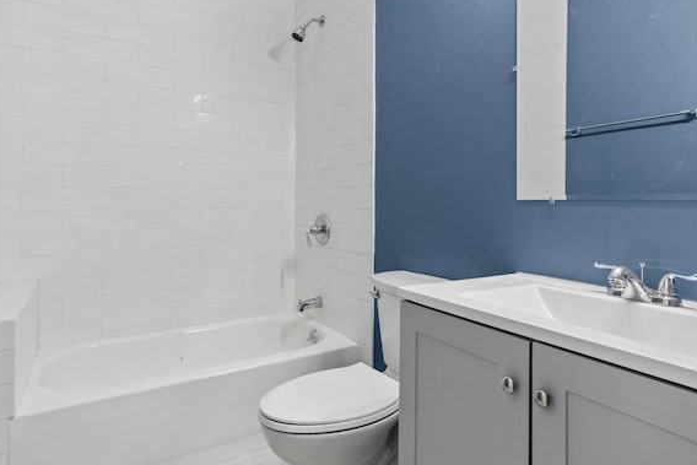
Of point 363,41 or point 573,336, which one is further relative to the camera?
point 363,41

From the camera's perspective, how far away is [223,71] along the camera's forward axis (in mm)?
2536

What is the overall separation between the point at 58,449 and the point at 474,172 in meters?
1.85

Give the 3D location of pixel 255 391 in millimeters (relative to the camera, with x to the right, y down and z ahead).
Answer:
(-426, 732, 1930)

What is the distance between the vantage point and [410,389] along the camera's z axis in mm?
1066

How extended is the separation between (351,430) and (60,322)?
1.68 m

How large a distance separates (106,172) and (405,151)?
1.59m

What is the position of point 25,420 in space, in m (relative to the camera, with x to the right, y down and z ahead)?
(-1.15, 0.67, 1.50)

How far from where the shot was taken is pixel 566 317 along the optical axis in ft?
3.58

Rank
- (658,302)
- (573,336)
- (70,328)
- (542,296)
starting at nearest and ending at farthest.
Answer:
(573,336), (658,302), (542,296), (70,328)

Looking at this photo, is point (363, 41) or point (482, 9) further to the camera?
point (363, 41)

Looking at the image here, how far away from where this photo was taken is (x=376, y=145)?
80.4 inches

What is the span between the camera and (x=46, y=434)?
1.53 metres

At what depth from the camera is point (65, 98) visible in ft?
6.94

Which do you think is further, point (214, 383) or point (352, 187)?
point (352, 187)

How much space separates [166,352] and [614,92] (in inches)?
92.5

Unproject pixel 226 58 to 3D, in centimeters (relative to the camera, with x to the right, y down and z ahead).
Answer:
(-75, -107, 254)

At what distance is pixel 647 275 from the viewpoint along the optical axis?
106 centimetres

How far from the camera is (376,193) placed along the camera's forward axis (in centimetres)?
204

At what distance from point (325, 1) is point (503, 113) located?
1.51 meters

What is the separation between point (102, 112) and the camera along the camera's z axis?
2204 mm

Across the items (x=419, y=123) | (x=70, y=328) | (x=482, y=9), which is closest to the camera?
(x=482, y=9)

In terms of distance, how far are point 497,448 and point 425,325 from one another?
0.29 meters
